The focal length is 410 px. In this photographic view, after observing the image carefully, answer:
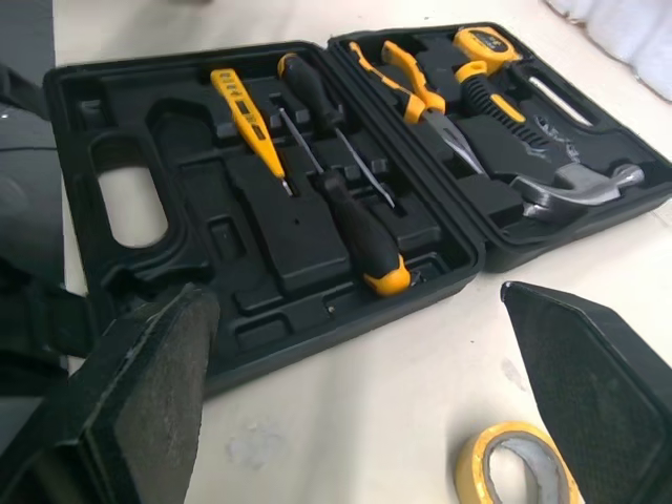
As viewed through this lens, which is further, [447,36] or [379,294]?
[447,36]

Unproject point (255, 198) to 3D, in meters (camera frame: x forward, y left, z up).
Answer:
(0.225, 0.043, 0.031)

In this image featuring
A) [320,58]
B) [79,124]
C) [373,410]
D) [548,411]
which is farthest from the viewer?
[320,58]

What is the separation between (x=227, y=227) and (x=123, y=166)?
8.1cm

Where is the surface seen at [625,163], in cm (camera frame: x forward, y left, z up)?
(29.7, -21.3, 6.7)

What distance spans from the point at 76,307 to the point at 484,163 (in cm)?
24.3

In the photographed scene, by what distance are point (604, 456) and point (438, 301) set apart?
0.153 m

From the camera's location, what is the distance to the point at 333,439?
179 millimetres

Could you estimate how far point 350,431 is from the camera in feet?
0.597

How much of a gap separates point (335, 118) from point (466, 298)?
0.144 meters

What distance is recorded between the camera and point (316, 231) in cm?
21.9

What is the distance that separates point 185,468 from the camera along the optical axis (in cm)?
7.3

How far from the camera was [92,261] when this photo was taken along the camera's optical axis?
0.180 meters

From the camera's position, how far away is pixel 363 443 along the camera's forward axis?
0.179 meters

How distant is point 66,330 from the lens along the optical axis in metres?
0.154

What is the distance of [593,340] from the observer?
0.224 feet

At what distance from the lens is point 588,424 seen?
70 mm

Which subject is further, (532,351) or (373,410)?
(373,410)

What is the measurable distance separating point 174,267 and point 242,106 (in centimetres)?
13.1

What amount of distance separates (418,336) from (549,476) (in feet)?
0.271

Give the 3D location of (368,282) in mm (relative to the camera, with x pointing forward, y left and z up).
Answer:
(211, -17, -14)

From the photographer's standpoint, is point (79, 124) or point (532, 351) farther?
point (79, 124)

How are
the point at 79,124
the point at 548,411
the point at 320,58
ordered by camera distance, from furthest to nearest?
the point at 320,58 > the point at 79,124 > the point at 548,411
